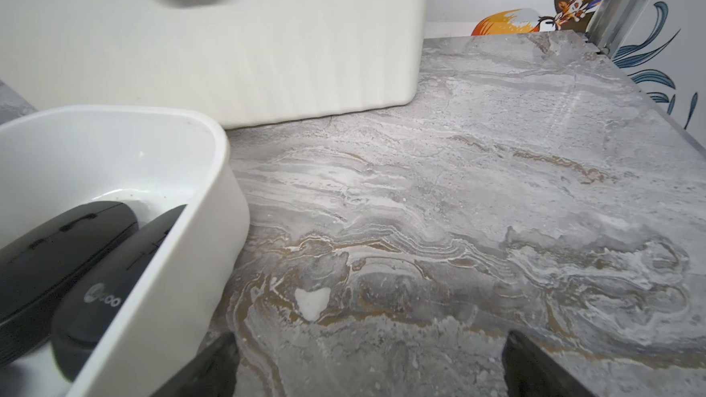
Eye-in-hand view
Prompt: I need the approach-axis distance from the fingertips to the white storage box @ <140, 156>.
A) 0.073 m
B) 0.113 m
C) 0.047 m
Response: B

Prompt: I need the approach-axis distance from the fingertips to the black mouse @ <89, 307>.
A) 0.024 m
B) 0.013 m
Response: A

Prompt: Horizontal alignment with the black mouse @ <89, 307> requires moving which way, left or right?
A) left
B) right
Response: A

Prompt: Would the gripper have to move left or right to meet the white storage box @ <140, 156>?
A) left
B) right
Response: A

